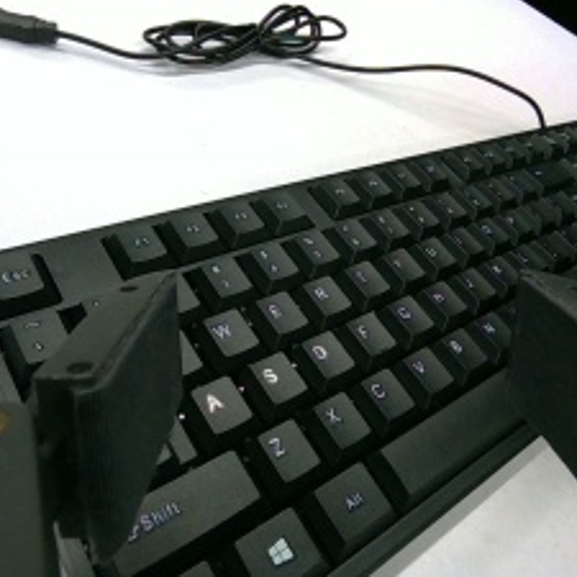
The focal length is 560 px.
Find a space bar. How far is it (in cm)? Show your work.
Location: (416, 462)
Edges: (433, 416), (465, 462)
Size in the image = √((465 - 433)² + (462 - 416)²) = 56 px
Actual size ≈ 1.6 cm
Depth = focal length · actual size / size in the image = 560 · 1.6 / 56 = 16.0 cm
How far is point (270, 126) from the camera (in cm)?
28.7
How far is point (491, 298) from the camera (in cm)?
21.2
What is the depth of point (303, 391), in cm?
15.9
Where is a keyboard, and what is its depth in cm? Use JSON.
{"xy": [350, 421], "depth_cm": 15.8}
